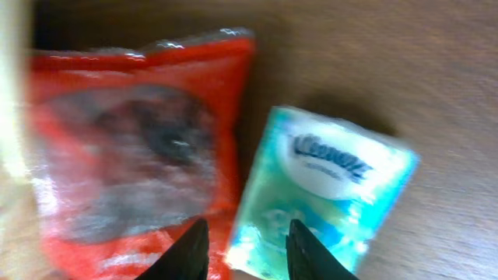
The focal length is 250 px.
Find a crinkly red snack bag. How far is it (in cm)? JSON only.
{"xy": [133, 155], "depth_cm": 11.2}
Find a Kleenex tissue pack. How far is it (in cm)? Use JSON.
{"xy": [323, 194], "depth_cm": 9.0}
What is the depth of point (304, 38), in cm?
11.7
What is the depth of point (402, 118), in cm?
10.6
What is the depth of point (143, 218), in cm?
11.7
